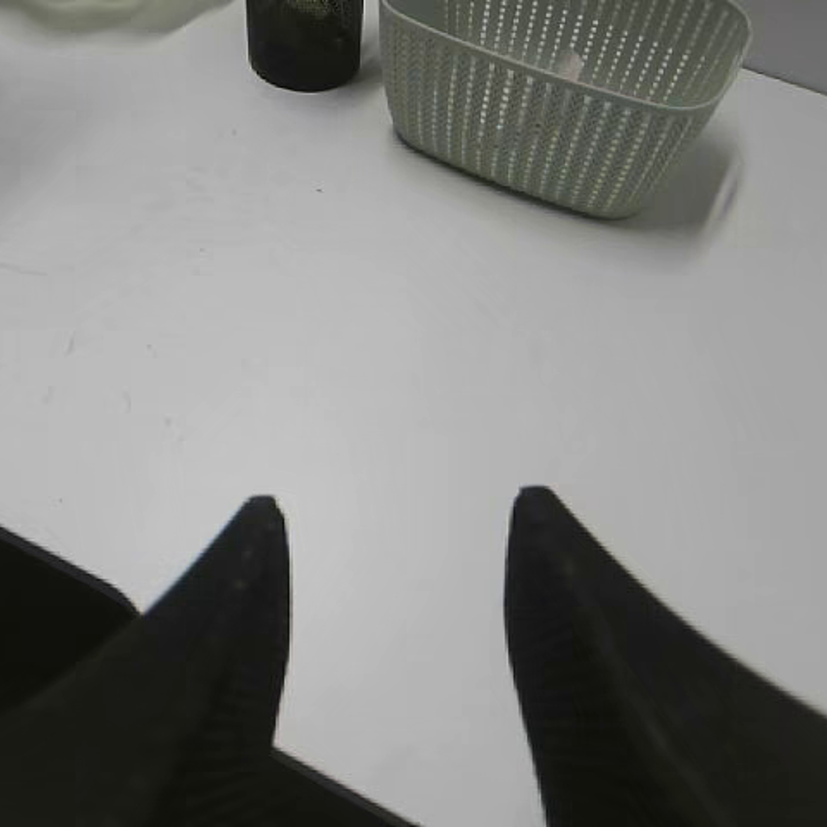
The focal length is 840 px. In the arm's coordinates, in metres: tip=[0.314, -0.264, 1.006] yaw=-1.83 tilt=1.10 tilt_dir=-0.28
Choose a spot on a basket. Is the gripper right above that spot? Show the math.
Basket: at (562, 87)
Where the gripper would land: below the image
Error right in the image ≈ 0.097 m
Error up in the image ≈ 0.343 m
Image right, in the arm's axes = (cos(yaw), sin(yaw)) = (cos(-1.83), sin(-1.83)) = (-0.256, -0.967)
Image up, in the arm's axes = (-sin(yaw), cos(yaw)) = (0.967, -0.256)
Move = error right × image right + error up × image up = 0.097 × (-0.256, -0.967) + 0.343 × (0.967, -0.256) = (0.307, -0.182) m
Goal = tip + move = (0.314, -0.264) + (0.307, -0.182) = (0.621, -0.446) m
Length of the move = √(0.307² + (-0.182)²) = 0.357 m
Lined up (within 0.02 m)? 0.357 ≥ 0.02, so no
